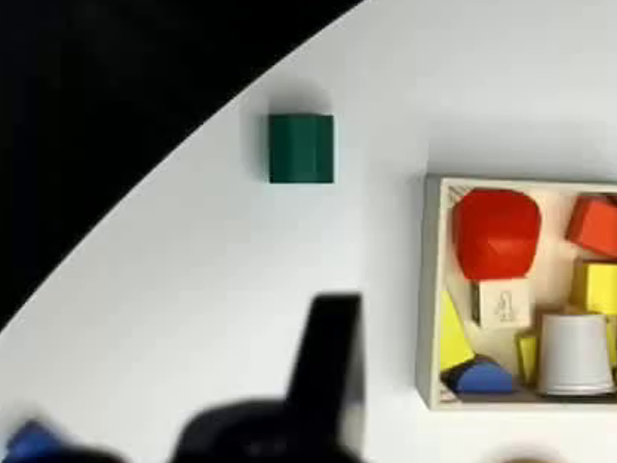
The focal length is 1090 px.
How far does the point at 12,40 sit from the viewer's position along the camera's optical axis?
4.418ft

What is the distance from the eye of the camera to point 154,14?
135.2 cm

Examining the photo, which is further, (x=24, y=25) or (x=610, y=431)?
(x=24, y=25)

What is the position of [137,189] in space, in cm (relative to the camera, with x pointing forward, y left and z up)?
(63.5, 9.5, 2.4)

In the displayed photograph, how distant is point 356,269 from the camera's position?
0.653m

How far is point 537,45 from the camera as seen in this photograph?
2.140 ft

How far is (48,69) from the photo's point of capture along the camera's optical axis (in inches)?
53.21

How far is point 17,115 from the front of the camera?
1.354 meters

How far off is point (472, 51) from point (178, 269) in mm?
217

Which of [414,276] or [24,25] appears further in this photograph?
[24,25]

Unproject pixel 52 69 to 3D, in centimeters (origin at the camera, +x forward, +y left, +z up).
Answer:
(135.2, 30.1, 19.6)

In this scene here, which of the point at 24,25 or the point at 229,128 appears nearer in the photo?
the point at 229,128

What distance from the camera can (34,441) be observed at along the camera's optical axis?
630 millimetres

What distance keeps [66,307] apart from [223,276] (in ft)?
0.290

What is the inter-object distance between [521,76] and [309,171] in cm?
14.8

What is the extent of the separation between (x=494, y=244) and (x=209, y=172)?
170 mm

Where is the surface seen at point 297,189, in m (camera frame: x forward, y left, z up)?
(0.647, 0.005, 0.025)

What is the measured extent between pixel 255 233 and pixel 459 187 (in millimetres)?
122

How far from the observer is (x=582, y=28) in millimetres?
653

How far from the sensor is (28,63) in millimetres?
1350

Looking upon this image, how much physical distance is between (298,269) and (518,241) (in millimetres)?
132
